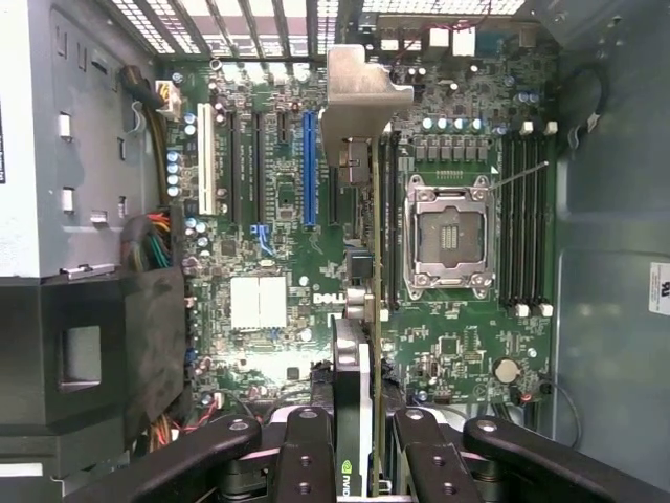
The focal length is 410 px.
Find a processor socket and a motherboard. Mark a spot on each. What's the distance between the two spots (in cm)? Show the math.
Processor socket: at (450, 220), depth ≈ 34.2 cm
Motherboard: at (273, 224), depth ≈ 33.9 cm
Offset in the image plane ≈ 14.6 cm
Depth offset = 34.2 − 33.9 = 0.3 cm
Straight-line distance = √(offset in the image plane² + depth offset²) = √(14.6² + 0.3²) = 14.6 cm
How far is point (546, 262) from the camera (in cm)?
34.8
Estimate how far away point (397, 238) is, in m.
0.341
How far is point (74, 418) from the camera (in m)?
0.206
